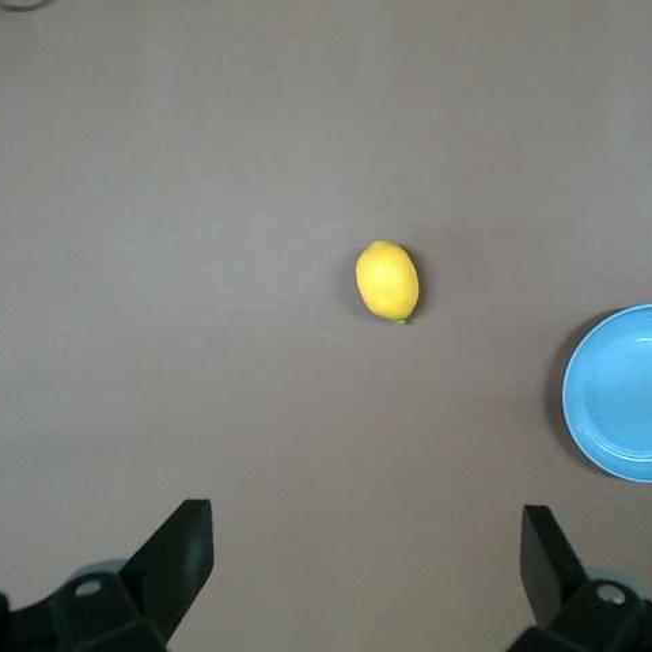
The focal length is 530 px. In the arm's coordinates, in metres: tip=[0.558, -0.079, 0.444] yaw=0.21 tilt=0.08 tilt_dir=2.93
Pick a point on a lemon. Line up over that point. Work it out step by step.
Lemon: pixel (386, 270)
Going straight down, the gripper lands at: (419, 363)
Error right in the picture ~ -0.030 m
Error up in the picture ~ 0.104 m
Picture right, in the arm's axes = (cos(yaw), sin(yaw)) = (cos(0.21), sin(0.21)) = (0.978, 0.208)
Picture up, in the arm's axes = (-sin(yaw), cos(yaw)) = (-0.208, 0.978)
Move = error right * picture right + error up * picture up = -0.030 * (0.978, 0.208) + 0.104 * (-0.208, 0.978) = (-0.051, 0.095) m
Target = tip + move = (0.558, -0.079) + (-0.051, 0.095) = (0.507, 0.016) m
Distance to move = sqrt((-0.051)**2 + 0.095**2) = 0.108 m
Lined up before moving (within 0.02 m)? 0.108 >= 0.02, so no
